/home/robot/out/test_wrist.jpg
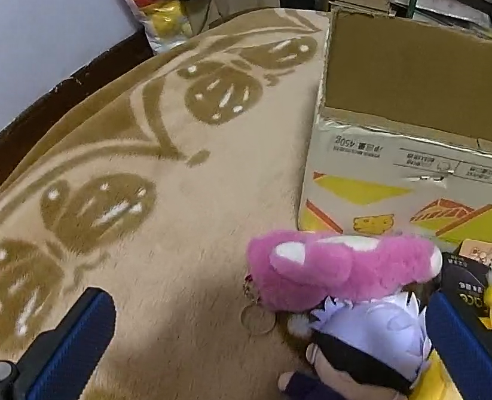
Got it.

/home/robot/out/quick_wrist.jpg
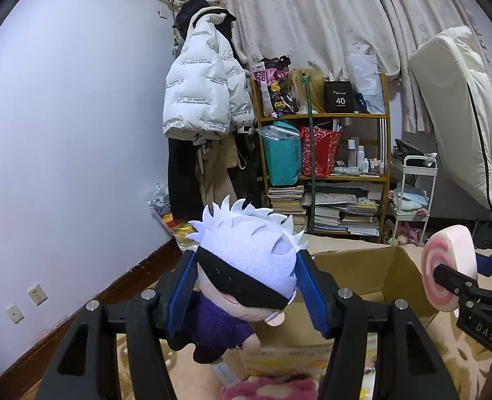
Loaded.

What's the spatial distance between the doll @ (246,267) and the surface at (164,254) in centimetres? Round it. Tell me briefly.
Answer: ~127 centimetres
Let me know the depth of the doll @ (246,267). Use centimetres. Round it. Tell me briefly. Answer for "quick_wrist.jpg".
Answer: Approximately 10 centimetres.
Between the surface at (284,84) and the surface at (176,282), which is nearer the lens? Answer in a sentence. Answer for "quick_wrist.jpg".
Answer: The surface at (176,282) sits closer.
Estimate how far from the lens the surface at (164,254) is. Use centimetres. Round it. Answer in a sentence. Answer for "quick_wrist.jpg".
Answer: The camera is 121 centimetres from the surface at (164,254).
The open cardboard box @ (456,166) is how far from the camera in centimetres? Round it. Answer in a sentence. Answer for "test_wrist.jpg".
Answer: It's about 17 centimetres away.
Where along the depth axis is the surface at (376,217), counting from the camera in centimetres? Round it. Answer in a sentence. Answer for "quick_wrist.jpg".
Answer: It's about 99 centimetres away.
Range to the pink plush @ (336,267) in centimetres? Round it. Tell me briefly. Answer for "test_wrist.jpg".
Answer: Approximately 20 centimetres.
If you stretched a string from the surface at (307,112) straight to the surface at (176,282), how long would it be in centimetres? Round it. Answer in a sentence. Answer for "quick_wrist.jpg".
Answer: I'd say 101 centimetres.
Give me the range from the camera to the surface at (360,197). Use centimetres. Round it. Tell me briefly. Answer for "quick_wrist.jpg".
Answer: Looks like 102 centimetres.
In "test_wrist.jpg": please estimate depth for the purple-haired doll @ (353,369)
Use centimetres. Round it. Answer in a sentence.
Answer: The camera is 18 centimetres from the purple-haired doll @ (353,369).
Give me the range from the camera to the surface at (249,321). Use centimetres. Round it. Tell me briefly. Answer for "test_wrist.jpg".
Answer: 24 centimetres.
